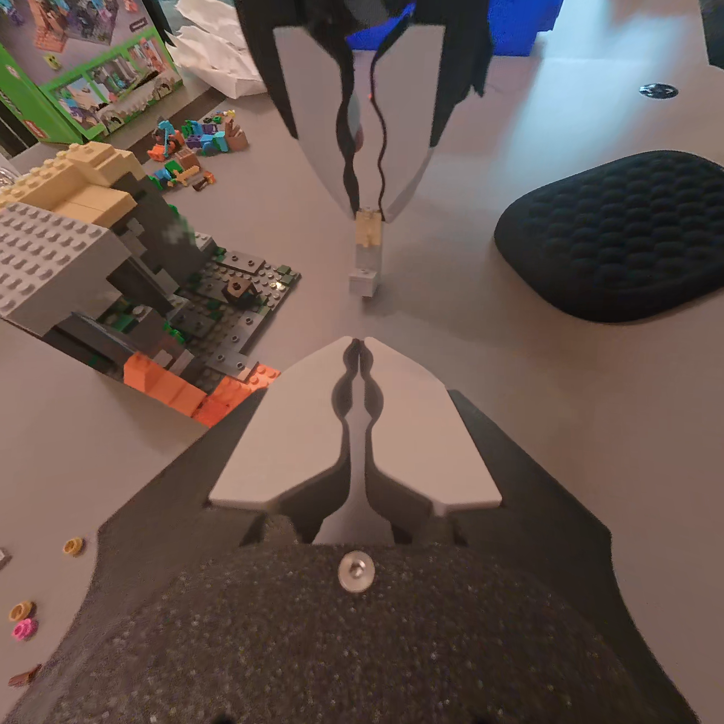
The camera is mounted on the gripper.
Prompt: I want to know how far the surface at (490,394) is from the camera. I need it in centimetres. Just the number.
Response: 17.9

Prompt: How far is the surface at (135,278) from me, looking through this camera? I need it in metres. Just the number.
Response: 0.189

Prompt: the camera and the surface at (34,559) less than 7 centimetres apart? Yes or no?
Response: No.

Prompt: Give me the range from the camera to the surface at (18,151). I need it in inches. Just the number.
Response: 52.9

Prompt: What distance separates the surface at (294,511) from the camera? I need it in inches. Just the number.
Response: 2.6

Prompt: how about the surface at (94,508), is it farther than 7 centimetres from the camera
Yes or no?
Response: Yes.

